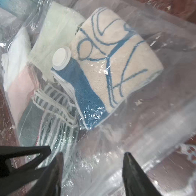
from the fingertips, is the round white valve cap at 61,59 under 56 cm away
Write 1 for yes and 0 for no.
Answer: 1
